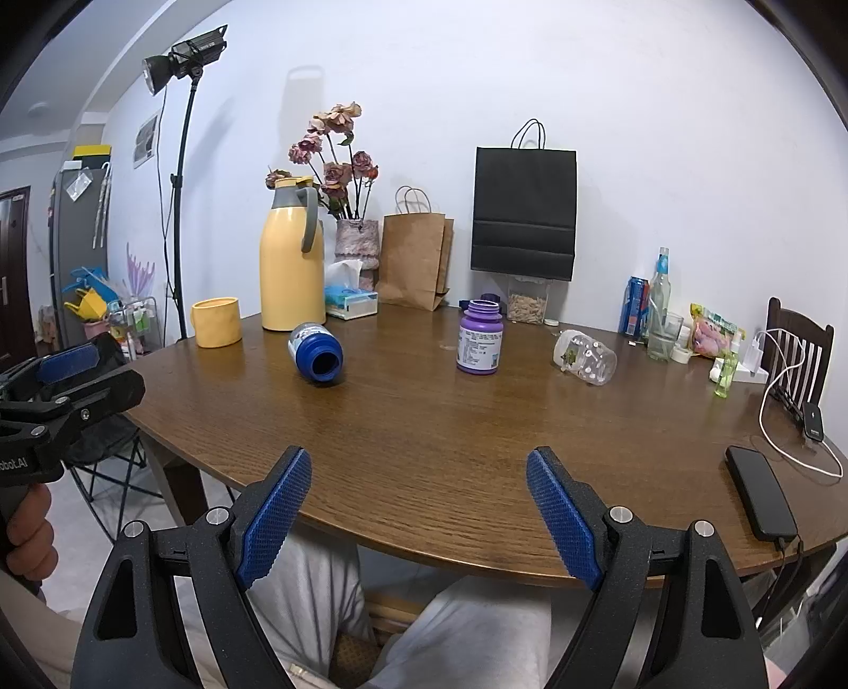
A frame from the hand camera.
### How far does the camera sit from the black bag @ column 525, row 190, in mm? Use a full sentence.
From the viewpoint of this photo, the black bag @ column 525, row 190 is 661 mm away.

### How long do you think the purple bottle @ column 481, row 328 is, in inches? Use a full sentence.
The length of the purple bottle @ column 481, row 328 is about 4.0 in.

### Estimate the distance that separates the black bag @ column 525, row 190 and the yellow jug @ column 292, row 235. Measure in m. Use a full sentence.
The Euclidean distance from the black bag @ column 525, row 190 to the yellow jug @ column 292, row 235 measures 0.523 m.

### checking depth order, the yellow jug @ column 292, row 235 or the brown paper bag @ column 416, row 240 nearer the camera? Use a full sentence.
Between the yellow jug @ column 292, row 235 and the brown paper bag @ column 416, row 240, the lens is nearest to the yellow jug.

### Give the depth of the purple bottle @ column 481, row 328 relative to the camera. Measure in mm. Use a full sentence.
Seen from the camera, the purple bottle @ column 481, row 328 lies at a depth of 437 mm.

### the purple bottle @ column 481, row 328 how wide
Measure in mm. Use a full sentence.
Side to side, the width of the purple bottle @ column 481, row 328 is about 60 mm.

